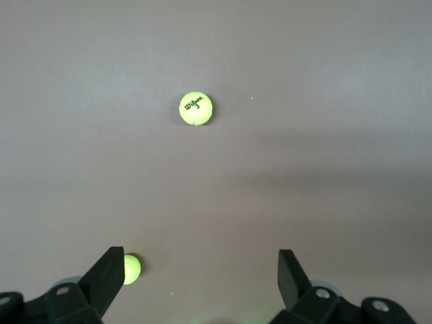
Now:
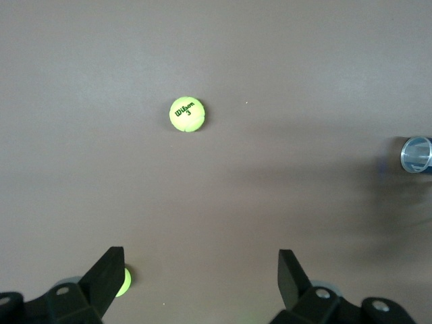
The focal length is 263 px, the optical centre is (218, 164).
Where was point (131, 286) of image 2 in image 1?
[141, 275]
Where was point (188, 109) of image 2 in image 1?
[197, 103]
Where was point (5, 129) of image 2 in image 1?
[24, 124]
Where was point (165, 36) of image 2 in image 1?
[175, 35]
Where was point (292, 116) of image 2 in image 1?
[295, 110]
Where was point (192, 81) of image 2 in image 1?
[200, 77]
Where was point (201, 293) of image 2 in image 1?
[208, 282]
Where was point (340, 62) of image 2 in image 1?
[341, 59]
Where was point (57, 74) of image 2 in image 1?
[73, 71]
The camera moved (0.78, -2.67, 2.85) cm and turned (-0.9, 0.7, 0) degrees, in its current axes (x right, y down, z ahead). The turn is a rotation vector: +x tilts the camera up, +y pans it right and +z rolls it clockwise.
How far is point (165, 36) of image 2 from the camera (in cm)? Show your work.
In image 1: (175, 35)
Lens distortion: small
With the camera's turn undone = (175, 35) rotated by (0.9, -0.7, 0) degrees = (171, 30)
Shift in x = 171 − 165 = 6 px, too small to triangulate
Depth ≈ 51.9 cm
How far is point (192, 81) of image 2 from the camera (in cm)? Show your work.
In image 1: (200, 77)
Lens distortion: small
With the camera's turn undone = (200, 77) rotated by (0.9, -0.7, 0) degrees = (197, 72)
Shift in y = 72 − 81 = -9 px, too small to triangulate
Depth ≈ 53.8 cm
